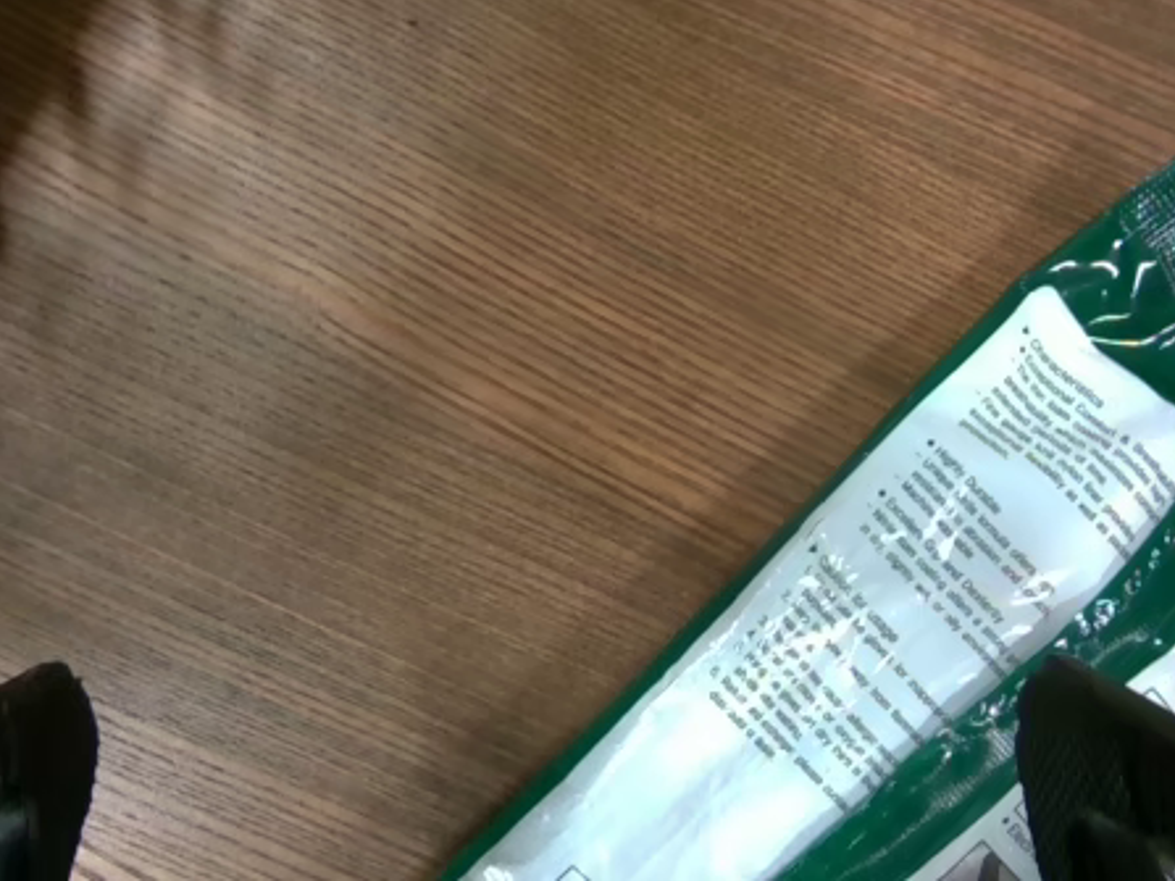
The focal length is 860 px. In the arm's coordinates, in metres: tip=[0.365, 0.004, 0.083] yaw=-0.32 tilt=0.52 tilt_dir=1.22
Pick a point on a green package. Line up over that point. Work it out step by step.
Green package: pixel (1126, 498)
Going straight down, the gripper lands at: (562, 589)
Offset right in the picture ~ 0.118 m
Offset up in the picture ~ 0.021 m
Picture right, in the arm's axes = (cos(yaw), sin(yaw)) = (cos(-0.32), sin(-0.32)) = (0.949, -0.315)
Picture up, in the arm's axes = (-sin(yaw), cos(yaw)) = (0.315, 0.949)
Move = offset right * picture right + offset up * picture up = 0.118 * (0.949, -0.315) + 0.021 * (0.315, 0.949) = (0.119, -0.017) m
New position = tip + move = (0.365, 0.004) + (0.119, -0.017) = (0.484, -0.013) m
Distance to move = sqrt(0.119**2 + (-0.017)**2) = 0.120 m
Lined up before the move (within 0.02 m)? 0.120 >= 0.02, so no
